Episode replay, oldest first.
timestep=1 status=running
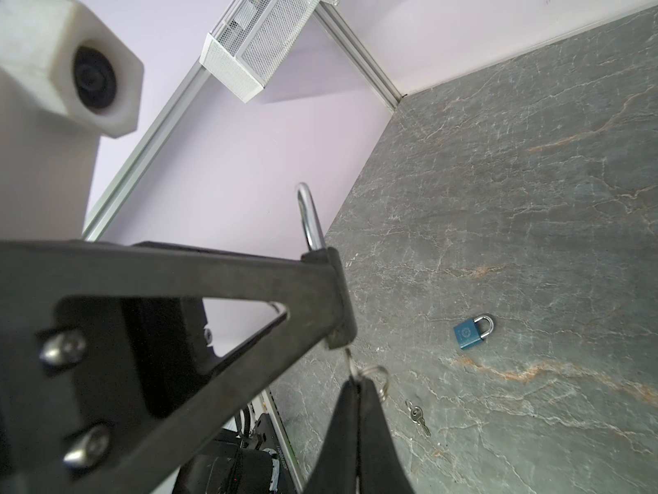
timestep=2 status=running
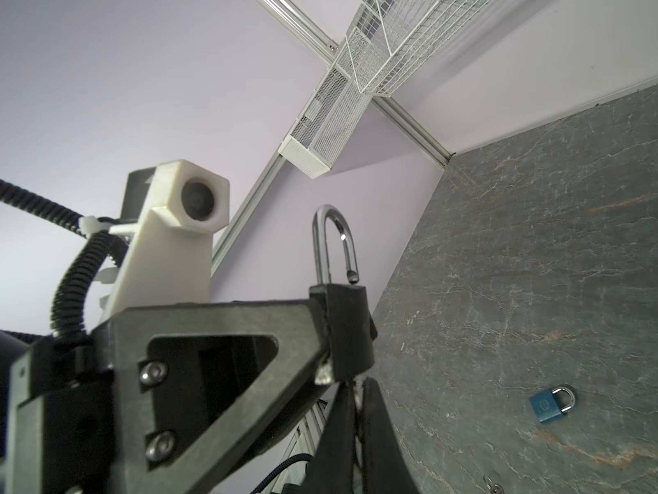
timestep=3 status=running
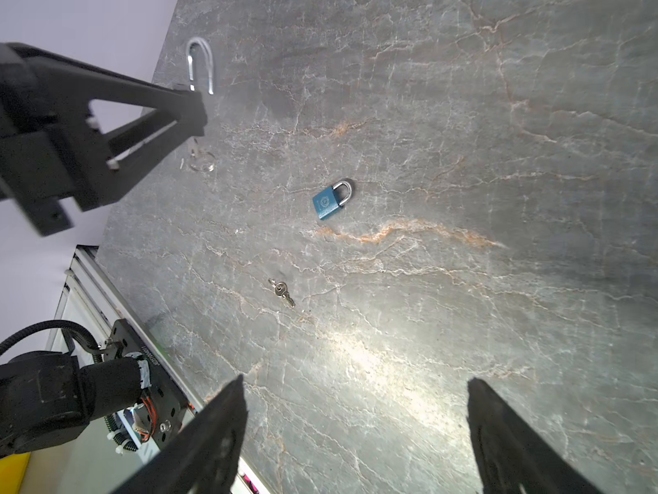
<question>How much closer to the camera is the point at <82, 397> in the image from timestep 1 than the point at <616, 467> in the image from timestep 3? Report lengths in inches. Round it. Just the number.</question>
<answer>3</answer>
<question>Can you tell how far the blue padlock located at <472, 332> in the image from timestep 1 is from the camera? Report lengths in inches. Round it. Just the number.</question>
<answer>11</answer>
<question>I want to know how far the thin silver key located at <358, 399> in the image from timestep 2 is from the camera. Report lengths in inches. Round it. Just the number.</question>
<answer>3</answer>
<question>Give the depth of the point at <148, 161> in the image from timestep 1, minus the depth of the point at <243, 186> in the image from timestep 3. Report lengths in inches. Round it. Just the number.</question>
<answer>8</answer>
